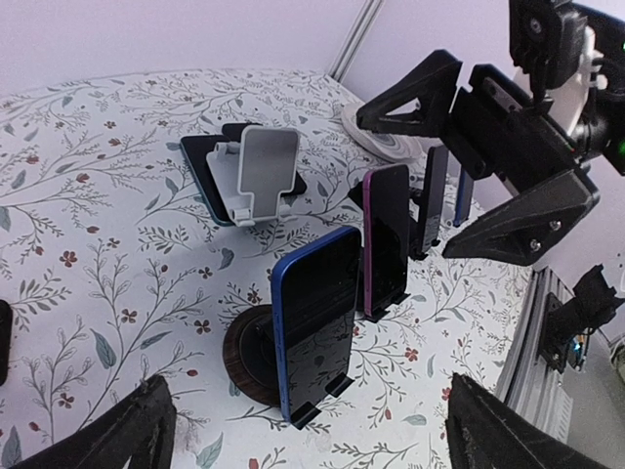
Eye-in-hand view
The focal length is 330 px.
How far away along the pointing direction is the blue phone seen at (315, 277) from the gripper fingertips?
approximately 91 millimetres
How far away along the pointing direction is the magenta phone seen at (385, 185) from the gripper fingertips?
approximately 218 millimetres
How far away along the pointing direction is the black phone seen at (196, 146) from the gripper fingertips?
approximately 337 millimetres
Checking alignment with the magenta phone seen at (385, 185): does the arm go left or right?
right
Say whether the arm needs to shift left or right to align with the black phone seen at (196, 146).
left
